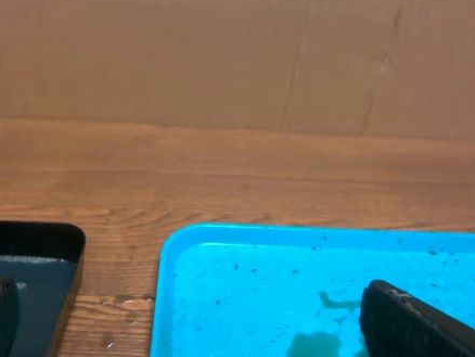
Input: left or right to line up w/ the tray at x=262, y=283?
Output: right
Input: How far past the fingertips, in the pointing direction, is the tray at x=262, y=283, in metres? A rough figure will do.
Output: 0.16
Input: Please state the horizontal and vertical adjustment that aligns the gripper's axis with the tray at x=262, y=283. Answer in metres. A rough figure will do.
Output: right: 0.06, then down: 0.15
